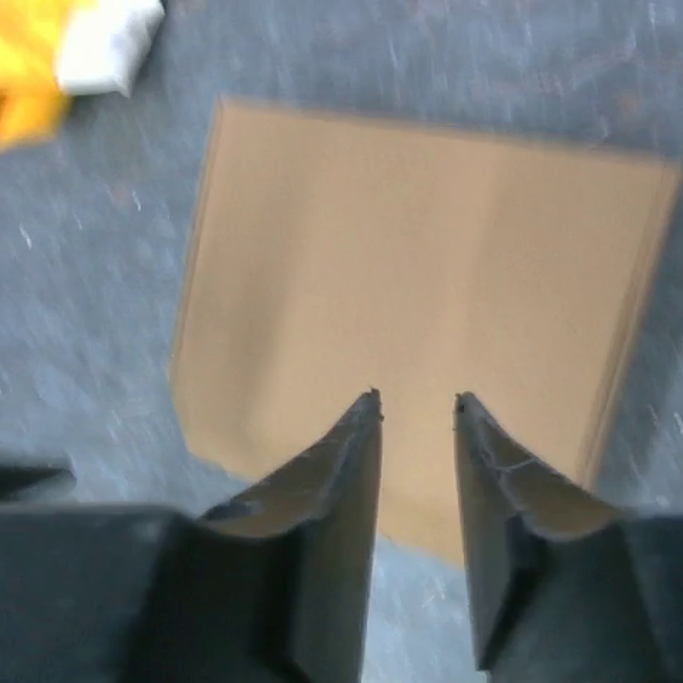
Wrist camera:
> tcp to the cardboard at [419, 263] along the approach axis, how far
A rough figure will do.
5 inches.
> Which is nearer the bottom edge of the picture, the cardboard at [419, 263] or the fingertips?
The fingertips.
